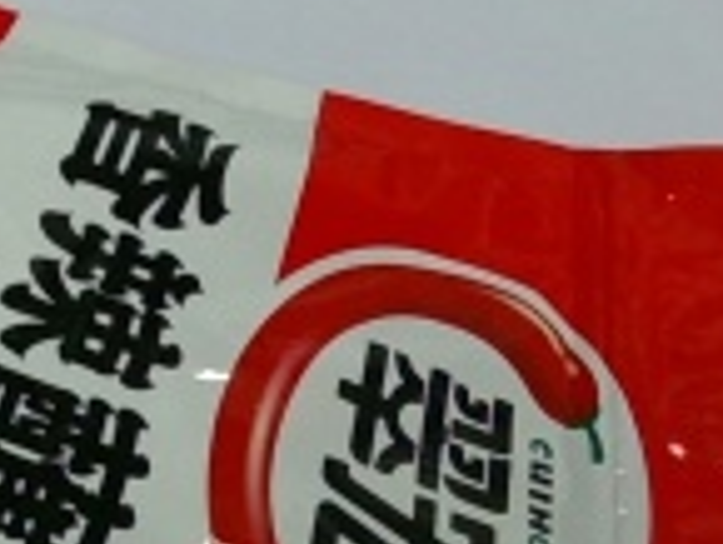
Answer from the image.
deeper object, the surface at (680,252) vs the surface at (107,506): The surface at (680,252).
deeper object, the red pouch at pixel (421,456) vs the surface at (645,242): The surface at (645,242).
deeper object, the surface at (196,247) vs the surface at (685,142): The surface at (685,142).
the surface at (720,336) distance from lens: 18 cm.
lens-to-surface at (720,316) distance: 18 cm.
